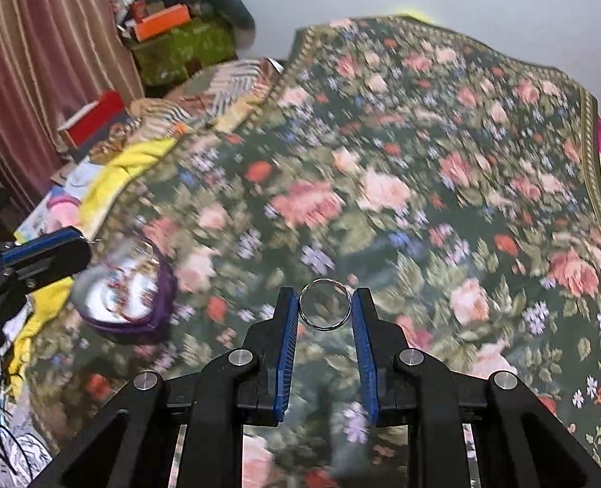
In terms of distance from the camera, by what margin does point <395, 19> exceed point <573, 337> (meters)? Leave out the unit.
0.45
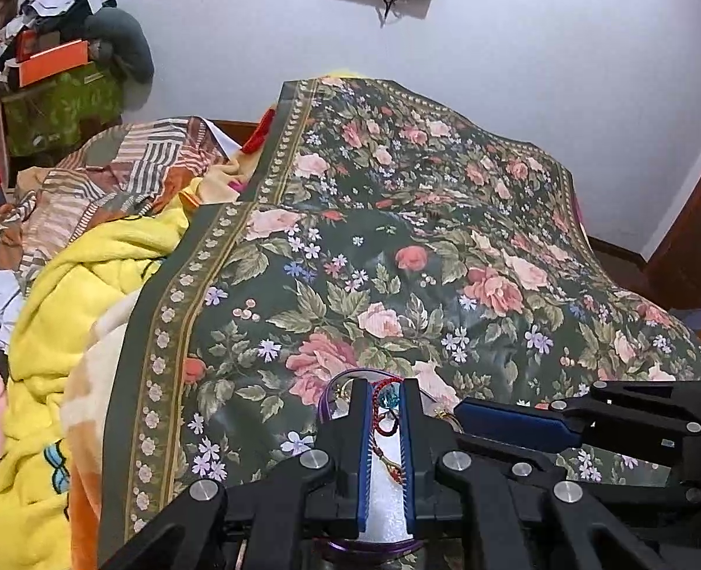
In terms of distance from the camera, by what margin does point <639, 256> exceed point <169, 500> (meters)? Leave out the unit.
1.71
